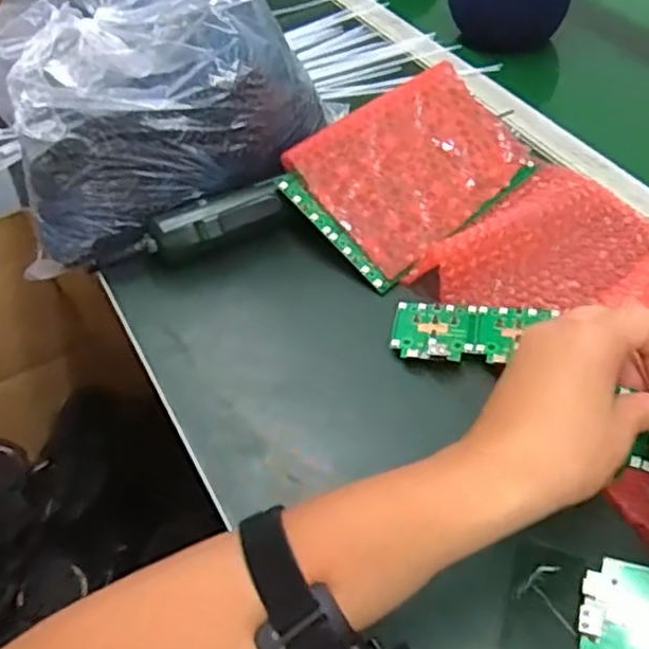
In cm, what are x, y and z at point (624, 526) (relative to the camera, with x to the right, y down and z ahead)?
(17.4, 11.7, 41.3)

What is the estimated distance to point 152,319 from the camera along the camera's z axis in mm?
551

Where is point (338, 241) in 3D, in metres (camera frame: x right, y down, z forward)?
(0.011, -0.065, 0.558)

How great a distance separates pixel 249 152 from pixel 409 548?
0.357 m

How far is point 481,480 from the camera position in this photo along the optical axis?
32.2cm

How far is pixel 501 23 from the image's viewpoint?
764 mm

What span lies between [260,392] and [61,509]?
1.803 feet

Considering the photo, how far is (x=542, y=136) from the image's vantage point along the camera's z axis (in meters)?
0.654

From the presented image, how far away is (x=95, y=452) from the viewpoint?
36.49 inches

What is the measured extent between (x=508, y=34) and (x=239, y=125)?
391mm

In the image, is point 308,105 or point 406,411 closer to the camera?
point 406,411

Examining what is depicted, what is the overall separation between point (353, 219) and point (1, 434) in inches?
26.08

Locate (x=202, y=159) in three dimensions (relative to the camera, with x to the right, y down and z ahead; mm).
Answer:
(-95, -130, 562)

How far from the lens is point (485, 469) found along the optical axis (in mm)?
324

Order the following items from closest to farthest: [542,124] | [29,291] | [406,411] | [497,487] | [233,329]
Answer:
[497,487] → [406,411] → [233,329] → [542,124] → [29,291]

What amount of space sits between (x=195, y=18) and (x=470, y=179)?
258 millimetres

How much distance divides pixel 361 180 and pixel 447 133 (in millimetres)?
98

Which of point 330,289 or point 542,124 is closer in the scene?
point 330,289

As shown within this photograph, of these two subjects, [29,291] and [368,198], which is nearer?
[368,198]

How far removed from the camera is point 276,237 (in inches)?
22.18

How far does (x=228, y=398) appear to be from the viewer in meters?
0.499

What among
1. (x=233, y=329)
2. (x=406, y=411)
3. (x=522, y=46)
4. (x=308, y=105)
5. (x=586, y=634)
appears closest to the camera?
(x=586, y=634)

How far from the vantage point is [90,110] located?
543mm
